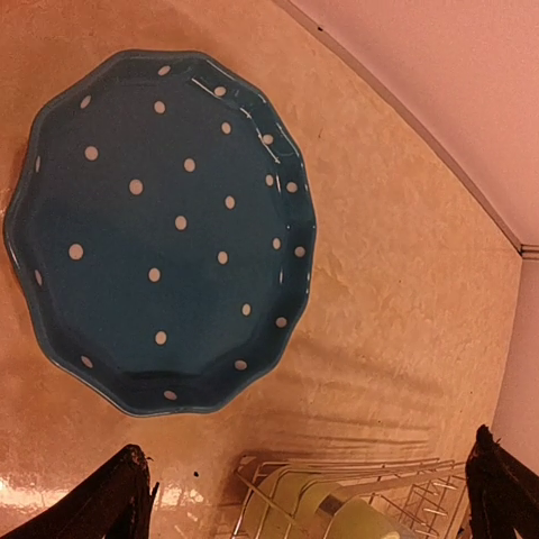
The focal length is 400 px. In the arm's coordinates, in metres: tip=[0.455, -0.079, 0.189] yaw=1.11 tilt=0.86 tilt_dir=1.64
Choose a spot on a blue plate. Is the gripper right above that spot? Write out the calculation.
Blue plate: at (160, 225)
Spot straight below the gripper: (127, 363)
Offset right in the image ≈ 0.023 m
Offset up in the image ≈ 0.070 m
Image right, in the arm's axes = (cos(yaw), sin(yaw)) = (cos(1.11), sin(1.11)) = (0.445, 0.896)
Image up, in the arm's axes = (-sin(yaw), cos(yaw)) = (-0.896, 0.445)
Move = offset right · image right + offset up · image up = 0.023 · (0.445, 0.896) + 0.070 · (-0.896, 0.445) = (-0.052, 0.052) m
New position = tip + move = (0.455, -0.079) + (-0.052, 0.052) = (0.403, -0.027) m
Length of the move = √((-0.052)² + 0.052²) = 0.074 m
Lined up (within 0.02 m)? 0.074 ≥ 0.02, so no
